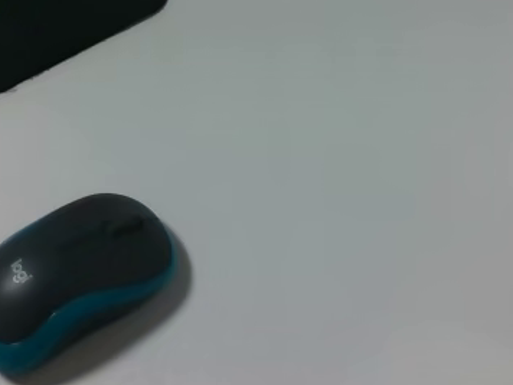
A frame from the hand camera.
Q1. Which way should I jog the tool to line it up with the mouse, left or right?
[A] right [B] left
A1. [B]

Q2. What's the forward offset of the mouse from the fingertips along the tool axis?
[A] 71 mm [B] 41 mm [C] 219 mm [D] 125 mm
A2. [C]

